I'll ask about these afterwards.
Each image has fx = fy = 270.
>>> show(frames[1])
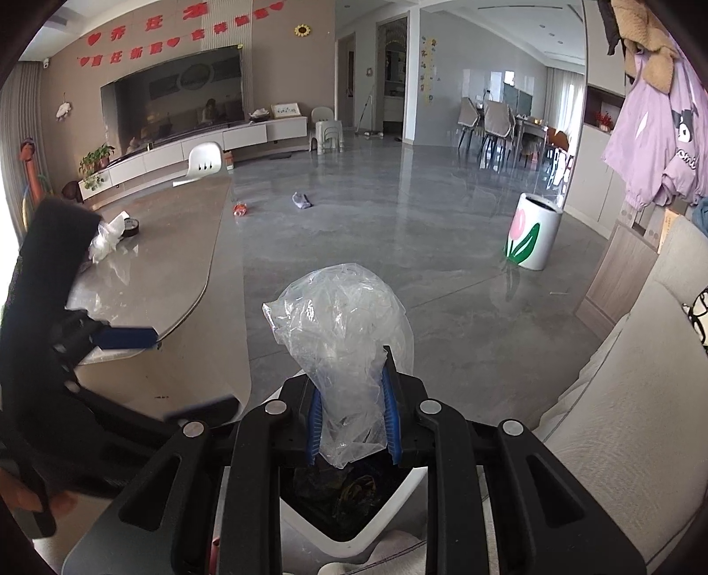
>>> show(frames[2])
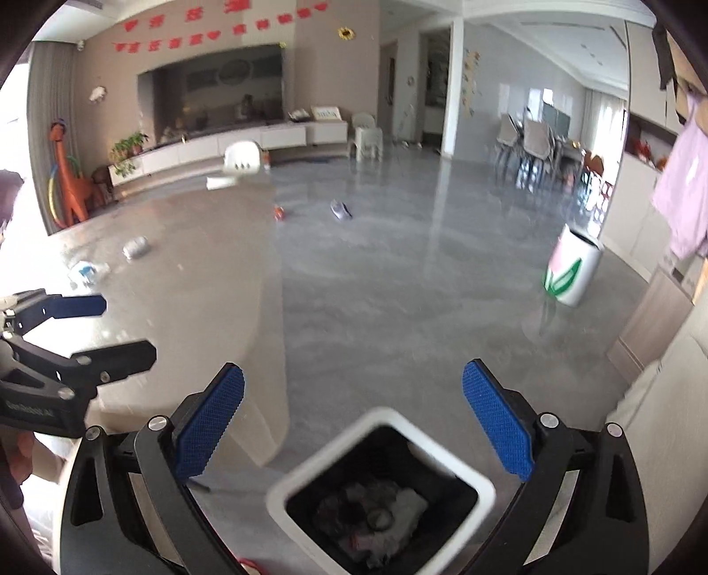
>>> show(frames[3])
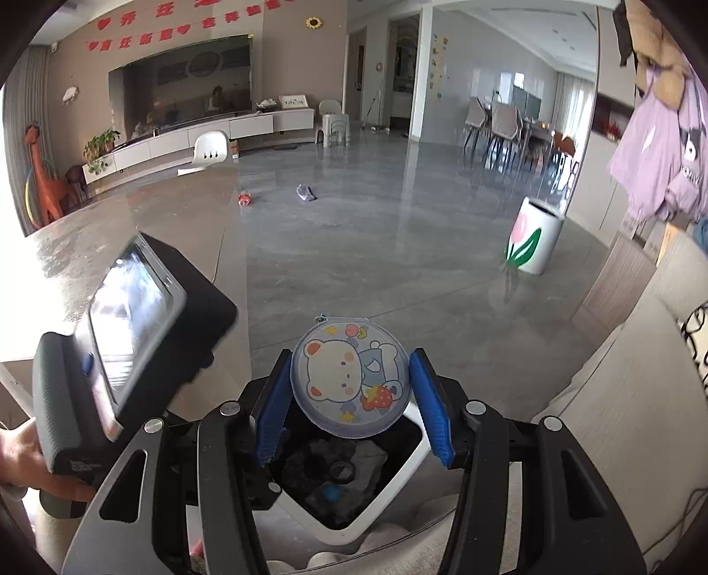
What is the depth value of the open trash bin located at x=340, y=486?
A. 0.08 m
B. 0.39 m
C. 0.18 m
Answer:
B. 0.39 m
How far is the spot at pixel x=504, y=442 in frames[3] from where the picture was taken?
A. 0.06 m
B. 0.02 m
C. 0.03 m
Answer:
A. 0.06 m
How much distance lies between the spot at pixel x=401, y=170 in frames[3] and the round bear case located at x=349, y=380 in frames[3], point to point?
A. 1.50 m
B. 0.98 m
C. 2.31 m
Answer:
C. 2.31 m
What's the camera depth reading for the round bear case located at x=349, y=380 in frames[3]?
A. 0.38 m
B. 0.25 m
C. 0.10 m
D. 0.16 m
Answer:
C. 0.10 m
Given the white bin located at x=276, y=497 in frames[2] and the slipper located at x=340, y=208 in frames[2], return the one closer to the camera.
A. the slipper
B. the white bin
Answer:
B. the white bin
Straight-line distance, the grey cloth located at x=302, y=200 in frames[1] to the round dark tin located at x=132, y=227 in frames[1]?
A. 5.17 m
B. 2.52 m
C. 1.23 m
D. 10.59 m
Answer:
C. 1.23 m
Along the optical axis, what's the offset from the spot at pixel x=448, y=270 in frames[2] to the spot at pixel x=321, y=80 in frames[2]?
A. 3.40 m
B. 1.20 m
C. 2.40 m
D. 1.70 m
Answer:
B. 1.20 m
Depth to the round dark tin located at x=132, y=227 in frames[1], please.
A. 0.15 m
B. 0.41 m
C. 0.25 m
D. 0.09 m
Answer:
B. 0.41 m
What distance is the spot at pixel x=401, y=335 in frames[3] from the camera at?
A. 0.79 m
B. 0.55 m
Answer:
A. 0.79 m
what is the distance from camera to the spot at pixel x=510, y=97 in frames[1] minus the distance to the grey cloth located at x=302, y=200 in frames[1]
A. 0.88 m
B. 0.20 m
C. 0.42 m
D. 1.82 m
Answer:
D. 1.82 m
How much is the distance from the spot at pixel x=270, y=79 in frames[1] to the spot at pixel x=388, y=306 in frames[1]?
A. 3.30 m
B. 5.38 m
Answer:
A. 3.30 m
